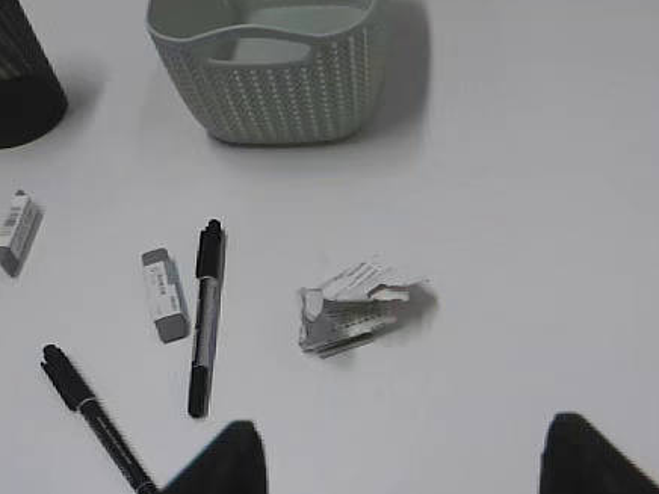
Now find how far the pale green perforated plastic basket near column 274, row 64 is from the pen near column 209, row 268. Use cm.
13.0 cm
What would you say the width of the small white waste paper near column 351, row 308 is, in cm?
4.1 cm
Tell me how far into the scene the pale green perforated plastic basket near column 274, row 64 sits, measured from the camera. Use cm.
45.1 cm
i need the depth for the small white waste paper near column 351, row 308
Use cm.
40.9 cm
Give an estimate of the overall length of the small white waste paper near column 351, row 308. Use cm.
7.3 cm
